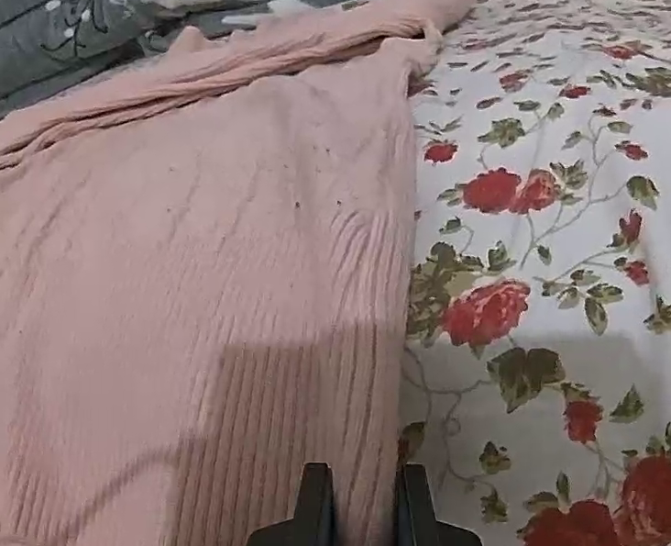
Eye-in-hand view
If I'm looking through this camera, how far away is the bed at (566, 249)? 134 millimetres
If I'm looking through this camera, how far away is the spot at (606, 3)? 349 millimetres
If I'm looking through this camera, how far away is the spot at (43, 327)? 181 millimetres
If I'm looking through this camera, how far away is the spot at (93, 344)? 167 millimetres
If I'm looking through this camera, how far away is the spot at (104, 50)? 646 millimetres
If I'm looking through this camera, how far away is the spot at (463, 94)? 209 millimetres
